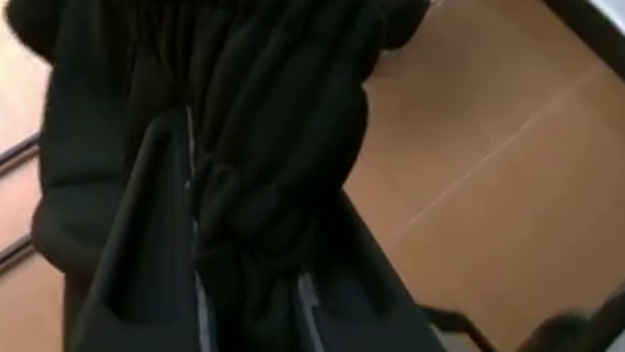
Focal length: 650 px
Checking: how far is the spot at pixel [440, 180] from my camera right now?
A. 0.4 metres
B. 0.8 metres
C. 1.5 metres
Answer: C
Which is further off, the spot at pixel [550, 44] or the spot at pixel [386, 121]?
A. the spot at pixel [386, 121]
B. the spot at pixel [550, 44]
Answer: B
How far is the spot at pixel [386, 121] from the spot at pixel [572, 18]?
A. 1.0 metres
B. 0.6 metres
C. 1.6 metres
D. 0.4 metres
Answer: B
Is the separation between the spot at pixel [467, 12] and the camera under 0.7 metres?
A. Yes
B. No
Answer: B
Depth reading at the spot at pixel [572, 18]?
A. 1.8 metres
B. 7.0 metres
C. 3.5 metres
Answer: A
What's the depth to the spot at pixel [414, 88]?
A. 8.0 metres
B. 1.6 metres
C. 4.7 metres
D. 2.7 metres
Answer: B
Give the depth of the spot at pixel [497, 16] relative to the camera.
A. 0.4 metres
B. 1.8 metres
C. 0.8 metres
Answer: B
